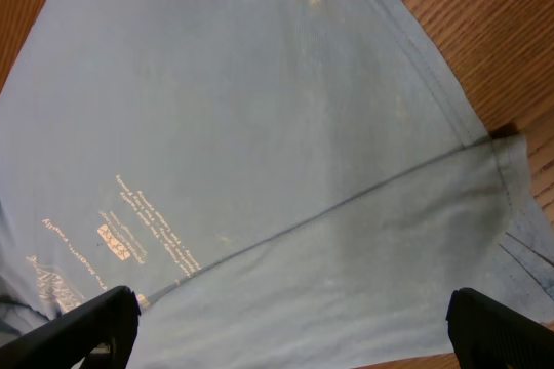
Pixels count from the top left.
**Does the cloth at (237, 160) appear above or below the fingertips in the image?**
above

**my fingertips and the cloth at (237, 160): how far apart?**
approx. 16.8 cm

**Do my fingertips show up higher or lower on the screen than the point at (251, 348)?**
higher

